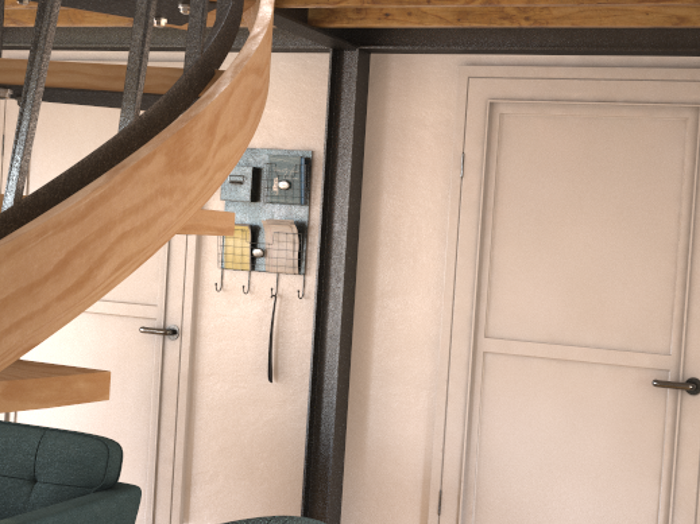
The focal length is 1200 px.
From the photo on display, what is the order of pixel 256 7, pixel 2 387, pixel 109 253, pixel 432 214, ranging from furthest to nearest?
pixel 432 214 > pixel 256 7 > pixel 109 253 > pixel 2 387

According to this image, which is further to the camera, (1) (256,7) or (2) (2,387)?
(1) (256,7)

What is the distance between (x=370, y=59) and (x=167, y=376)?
178 cm

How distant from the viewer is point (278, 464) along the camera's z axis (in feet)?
18.2

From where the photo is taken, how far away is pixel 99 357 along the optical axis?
595cm

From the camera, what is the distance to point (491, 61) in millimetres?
5126

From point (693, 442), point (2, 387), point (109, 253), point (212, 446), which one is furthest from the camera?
point (212, 446)

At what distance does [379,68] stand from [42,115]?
5.98 feet

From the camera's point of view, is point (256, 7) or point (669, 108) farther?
point (669, 108)

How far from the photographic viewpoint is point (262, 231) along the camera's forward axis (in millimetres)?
5578

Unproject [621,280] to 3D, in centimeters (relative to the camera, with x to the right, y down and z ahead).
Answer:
(112, 8, 488)

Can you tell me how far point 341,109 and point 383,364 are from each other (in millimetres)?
1148

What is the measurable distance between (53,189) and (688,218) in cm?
362

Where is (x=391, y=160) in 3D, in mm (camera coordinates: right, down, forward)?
(188, -449, 5318)

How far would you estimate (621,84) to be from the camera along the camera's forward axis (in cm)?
486

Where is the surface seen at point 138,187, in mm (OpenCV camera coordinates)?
(-282, -99, 1627)

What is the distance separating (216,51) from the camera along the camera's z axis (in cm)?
198

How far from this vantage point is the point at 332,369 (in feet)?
17.5

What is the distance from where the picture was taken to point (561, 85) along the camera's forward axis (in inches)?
196

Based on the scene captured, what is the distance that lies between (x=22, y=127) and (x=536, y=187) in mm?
3676

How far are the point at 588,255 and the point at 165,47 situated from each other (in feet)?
7.26

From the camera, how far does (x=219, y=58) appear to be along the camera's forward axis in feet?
6.52

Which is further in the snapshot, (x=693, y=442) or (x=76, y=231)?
(x=693, y=442)
